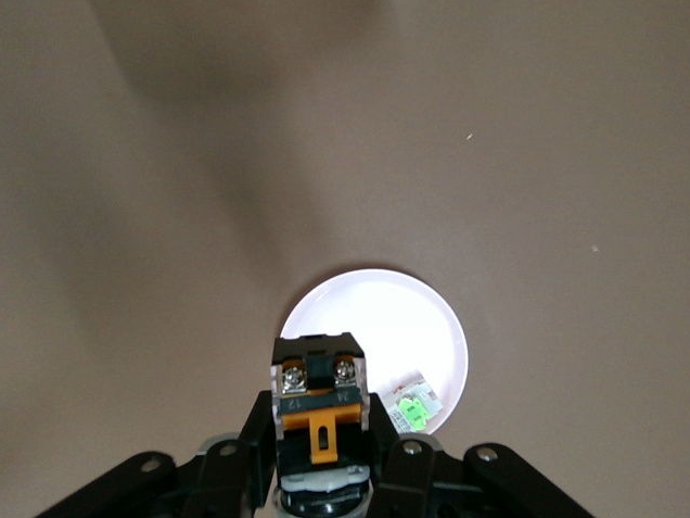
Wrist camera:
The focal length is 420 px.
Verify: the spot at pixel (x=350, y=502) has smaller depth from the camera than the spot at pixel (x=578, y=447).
Yes

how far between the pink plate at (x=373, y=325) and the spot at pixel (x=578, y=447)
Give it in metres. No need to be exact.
0.25 meters

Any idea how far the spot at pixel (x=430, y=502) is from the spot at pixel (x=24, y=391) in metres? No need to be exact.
That's roughly 0.48 meters.

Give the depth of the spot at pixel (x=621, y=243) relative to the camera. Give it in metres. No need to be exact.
0.41 meters, roughly.

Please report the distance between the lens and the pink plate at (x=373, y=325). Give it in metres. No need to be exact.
The pink plate at (x=373, y=325) sits about 0.41 meters away.

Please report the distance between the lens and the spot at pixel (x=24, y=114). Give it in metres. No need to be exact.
It's about 0.39 meters away.

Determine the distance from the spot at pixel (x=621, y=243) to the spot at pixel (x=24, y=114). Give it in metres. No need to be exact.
That's roughly 0.58 meters.

